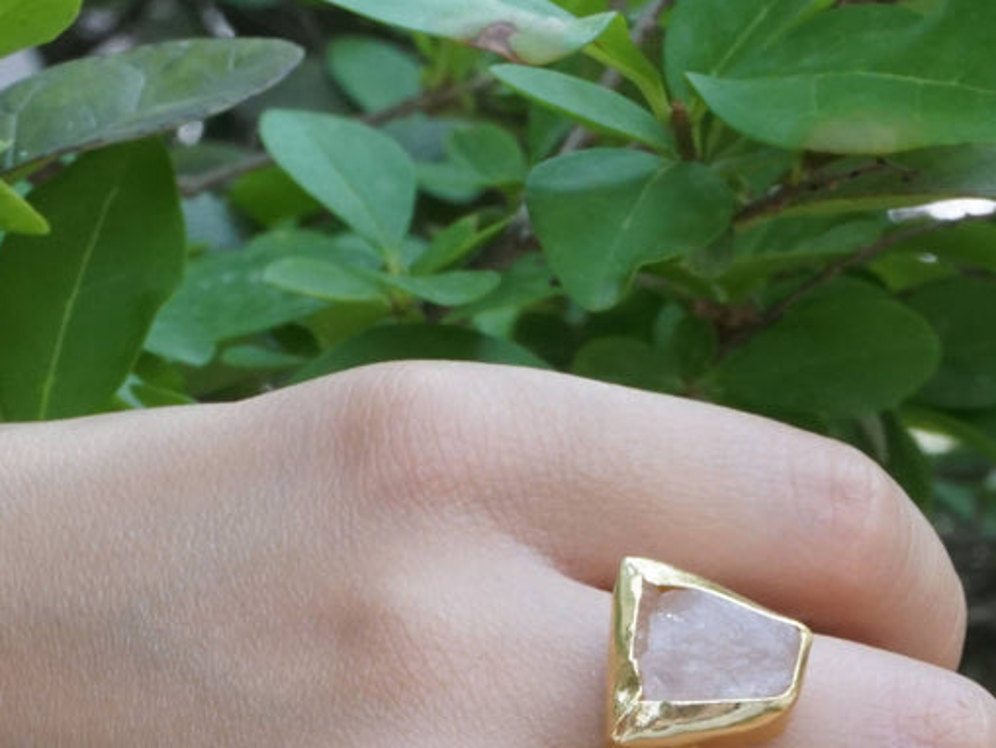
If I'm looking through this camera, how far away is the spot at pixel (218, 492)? 278mm.
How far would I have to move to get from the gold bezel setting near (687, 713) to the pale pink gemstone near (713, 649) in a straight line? Roughly 7mm in a straight line.
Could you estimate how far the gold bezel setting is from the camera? 263mm from the camera.
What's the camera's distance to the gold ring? It's about 265mm away.
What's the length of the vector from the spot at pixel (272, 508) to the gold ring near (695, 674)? It's about 38mm.
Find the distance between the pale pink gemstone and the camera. Roughly 266mm from the viewpoint.
